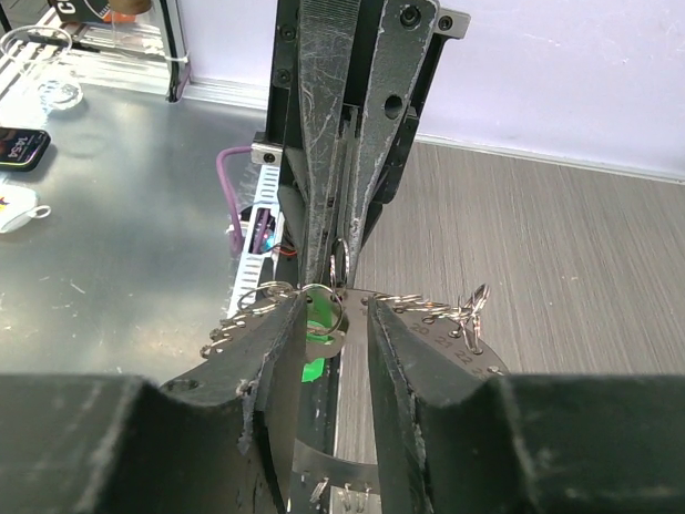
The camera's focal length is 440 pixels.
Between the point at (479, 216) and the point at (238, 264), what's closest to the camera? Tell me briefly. It's the point at (238, 264).
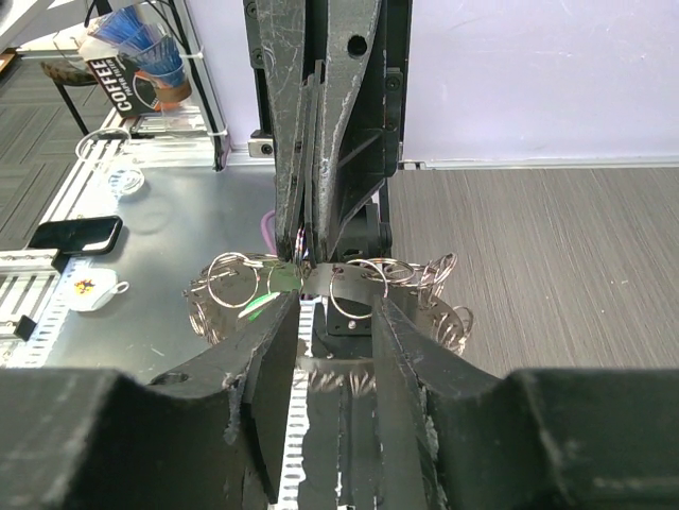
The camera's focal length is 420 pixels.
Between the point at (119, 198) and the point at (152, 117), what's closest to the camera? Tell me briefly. It's the point at (119, 198).
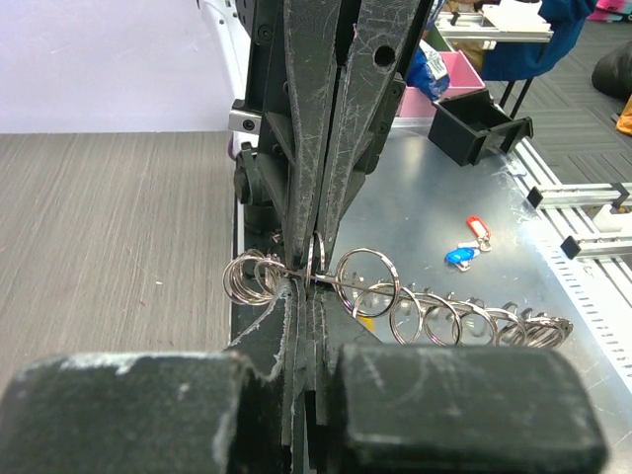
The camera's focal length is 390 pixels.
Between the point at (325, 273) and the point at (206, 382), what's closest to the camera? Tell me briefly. It's the point at (206, 382).
